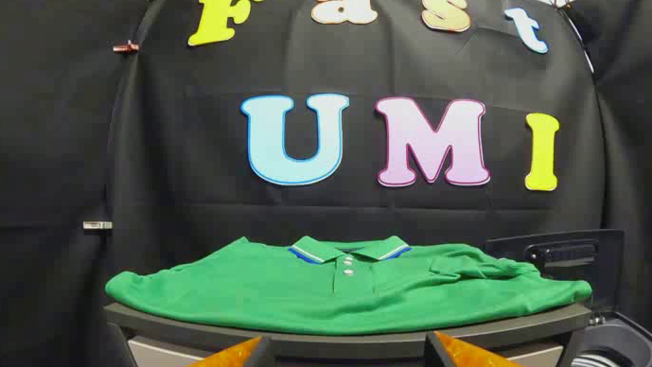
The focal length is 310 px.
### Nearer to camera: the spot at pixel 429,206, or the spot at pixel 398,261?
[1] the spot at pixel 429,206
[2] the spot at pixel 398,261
2

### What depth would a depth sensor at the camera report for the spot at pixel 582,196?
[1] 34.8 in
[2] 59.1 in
1

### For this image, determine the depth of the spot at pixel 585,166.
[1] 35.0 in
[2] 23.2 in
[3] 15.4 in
1

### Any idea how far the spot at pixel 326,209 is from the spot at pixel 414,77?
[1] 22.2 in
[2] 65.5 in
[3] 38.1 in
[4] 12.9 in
1

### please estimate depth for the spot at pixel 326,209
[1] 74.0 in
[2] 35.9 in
2

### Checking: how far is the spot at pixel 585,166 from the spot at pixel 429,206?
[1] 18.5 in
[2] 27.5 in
2

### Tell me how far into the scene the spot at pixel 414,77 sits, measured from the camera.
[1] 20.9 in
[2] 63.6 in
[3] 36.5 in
3

